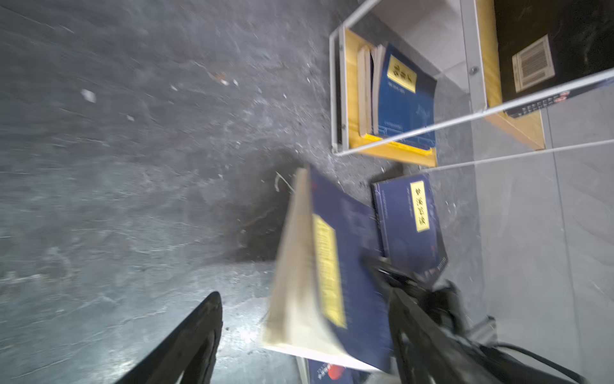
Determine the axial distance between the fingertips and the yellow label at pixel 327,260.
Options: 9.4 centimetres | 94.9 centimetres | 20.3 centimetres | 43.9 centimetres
9.4 centimetres
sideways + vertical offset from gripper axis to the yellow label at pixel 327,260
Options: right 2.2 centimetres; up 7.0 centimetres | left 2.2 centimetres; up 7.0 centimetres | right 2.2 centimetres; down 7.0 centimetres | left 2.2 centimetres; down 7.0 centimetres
right 2.2 centimetres; down 7.0 centimetres
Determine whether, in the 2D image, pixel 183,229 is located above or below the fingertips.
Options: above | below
above
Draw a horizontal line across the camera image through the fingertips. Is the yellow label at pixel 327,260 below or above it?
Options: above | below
above
